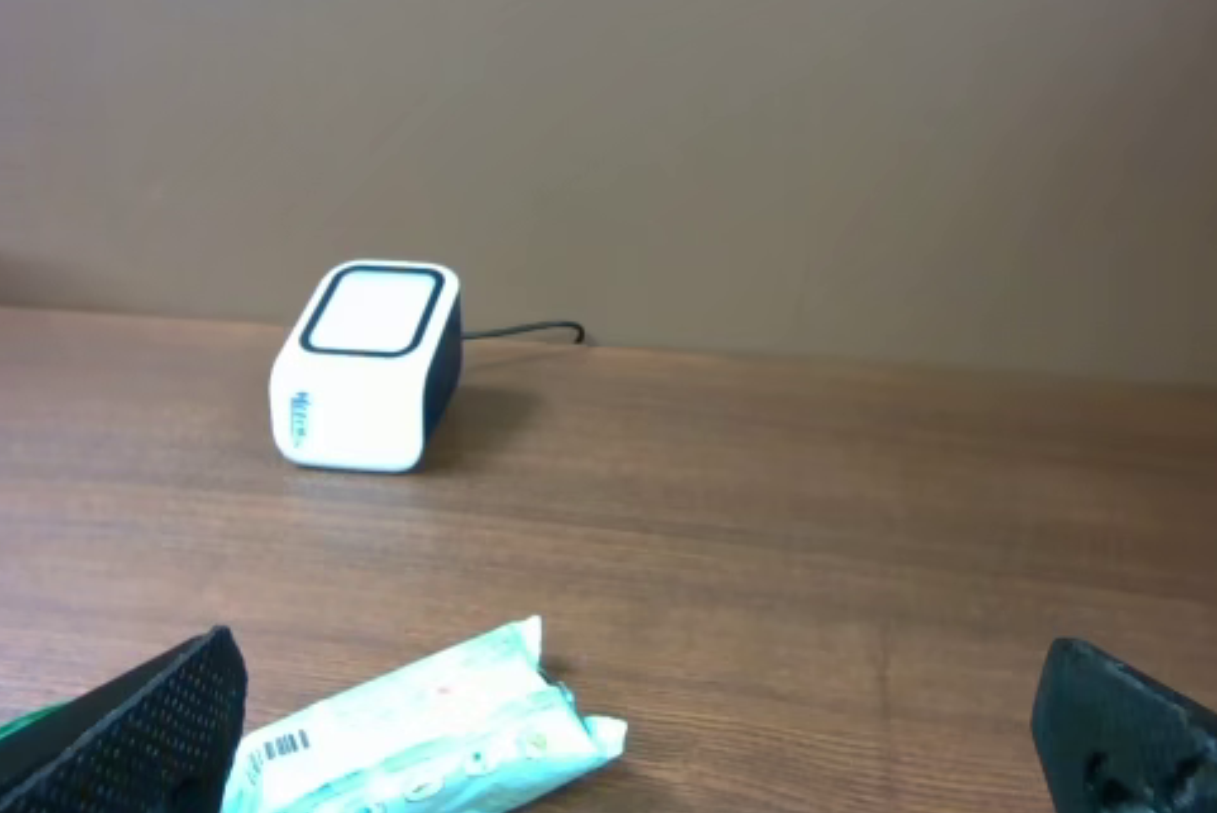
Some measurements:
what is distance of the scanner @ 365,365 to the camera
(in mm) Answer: It's roughly 453 millimetres from the lens.
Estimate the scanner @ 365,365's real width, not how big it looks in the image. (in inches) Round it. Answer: 4 inches
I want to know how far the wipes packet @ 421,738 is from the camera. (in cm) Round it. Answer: 27 centimetres from the camera.
